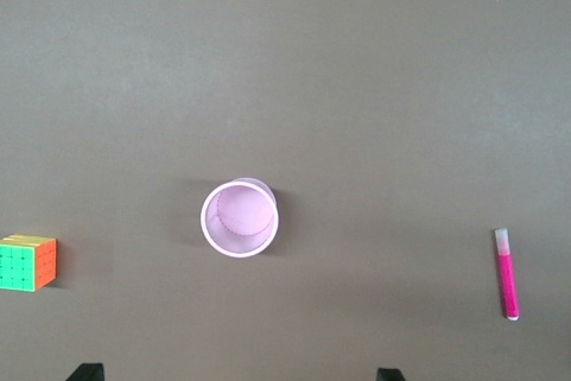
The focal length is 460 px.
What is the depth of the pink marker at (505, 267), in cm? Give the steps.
Physical size ≈ 13.1 cm
Endpoints: (500, 229), (513, 320)
Apparent size = √((513 - 500)² + (320 - 229)²) = 92 px
Depth = focal length × physical size / apparent size = 460 × 13.1 / 92 = 65.5 cm
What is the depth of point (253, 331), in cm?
66.7
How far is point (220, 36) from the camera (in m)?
0.59
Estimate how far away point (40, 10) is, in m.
0.60
